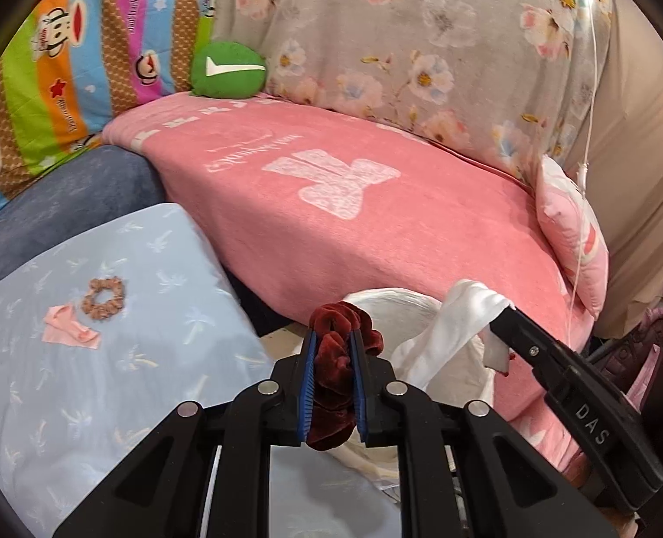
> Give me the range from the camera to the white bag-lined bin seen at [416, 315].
371 millimeters
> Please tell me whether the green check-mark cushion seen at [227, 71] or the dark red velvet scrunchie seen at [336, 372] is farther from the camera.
The green check-mark cushion
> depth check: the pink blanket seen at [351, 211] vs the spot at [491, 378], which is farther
The pink blanket seen at [351, 211]
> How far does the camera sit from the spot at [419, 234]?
425 millimeters
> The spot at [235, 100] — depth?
840 millimeters
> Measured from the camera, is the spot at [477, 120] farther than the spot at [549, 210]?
Yep
